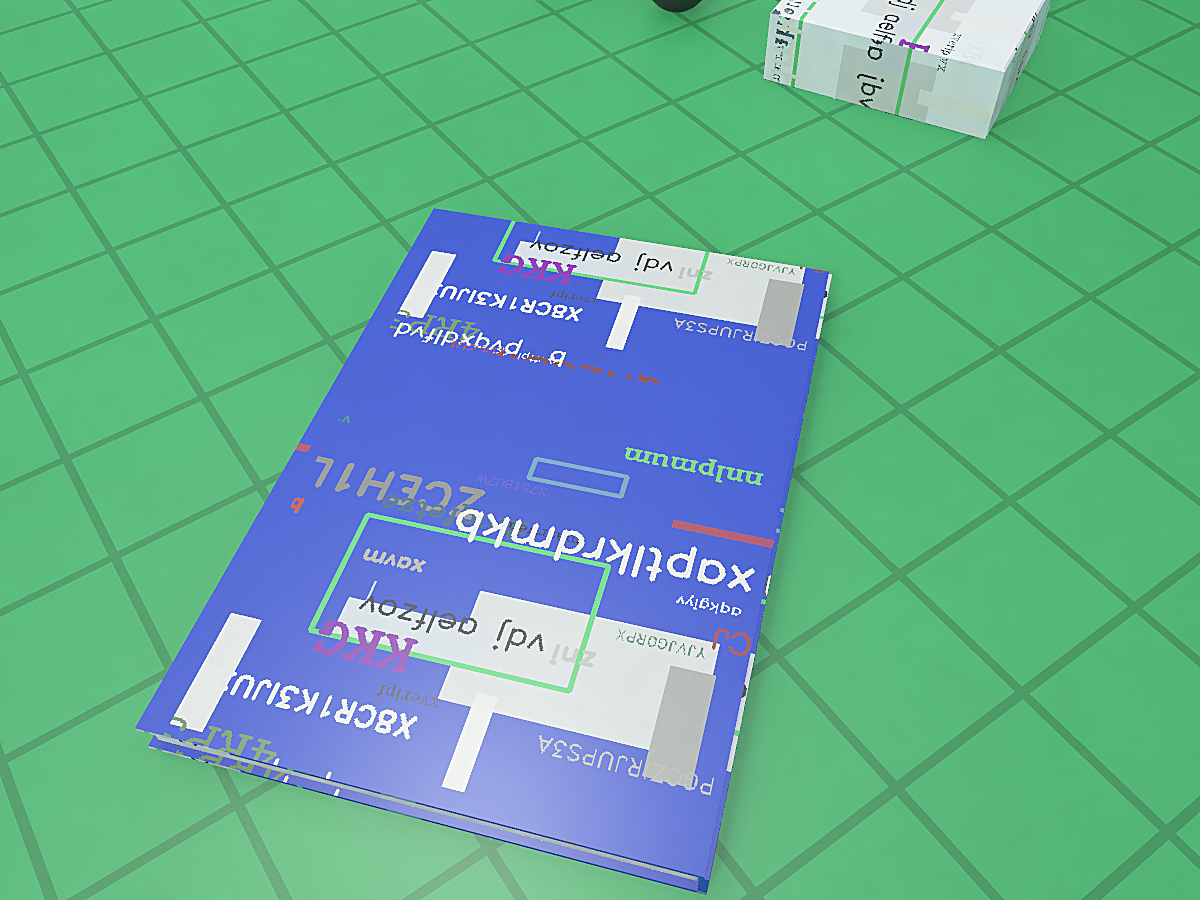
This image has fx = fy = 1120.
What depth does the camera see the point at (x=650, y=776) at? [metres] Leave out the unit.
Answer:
0.237
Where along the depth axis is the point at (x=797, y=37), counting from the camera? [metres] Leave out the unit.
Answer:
0.404
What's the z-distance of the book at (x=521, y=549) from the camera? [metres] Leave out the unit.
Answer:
0.275
